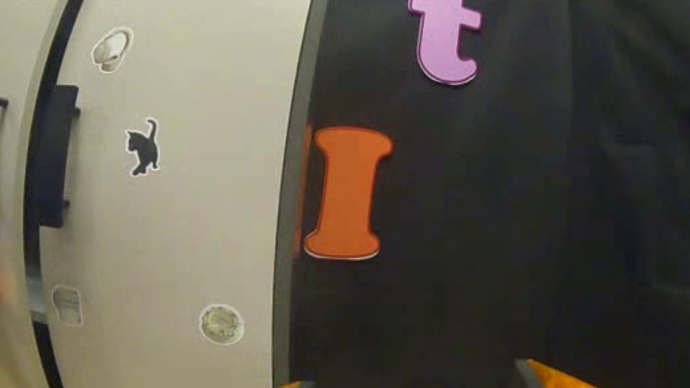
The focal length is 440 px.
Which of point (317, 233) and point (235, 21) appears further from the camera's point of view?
point (317, 233)

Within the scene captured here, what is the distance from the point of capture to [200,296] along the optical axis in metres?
0.39

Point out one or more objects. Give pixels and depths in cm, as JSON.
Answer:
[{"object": "cabinet", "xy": [189, 174], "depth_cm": 37.6}]

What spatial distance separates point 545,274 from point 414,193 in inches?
16.63

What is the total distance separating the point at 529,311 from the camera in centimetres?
97.4

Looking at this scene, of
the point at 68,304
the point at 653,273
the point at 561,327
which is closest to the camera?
the point at 68,304

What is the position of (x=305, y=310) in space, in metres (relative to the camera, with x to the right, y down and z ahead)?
(-0.095, 0.295, 0.925)

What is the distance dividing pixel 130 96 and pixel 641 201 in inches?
39.65

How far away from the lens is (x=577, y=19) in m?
1.03

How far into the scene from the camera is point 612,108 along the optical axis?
0.92 m

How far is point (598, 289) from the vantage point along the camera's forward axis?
886 millimetres

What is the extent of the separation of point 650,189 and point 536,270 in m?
0.37

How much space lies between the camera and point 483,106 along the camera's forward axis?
0.97 m

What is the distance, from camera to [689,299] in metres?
0.66

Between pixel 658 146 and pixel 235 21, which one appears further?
pixel 658 146

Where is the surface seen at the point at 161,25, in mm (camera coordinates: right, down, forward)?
(-185, -184, 361)

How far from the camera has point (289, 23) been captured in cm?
38.4

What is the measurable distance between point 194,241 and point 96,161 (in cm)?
13.1
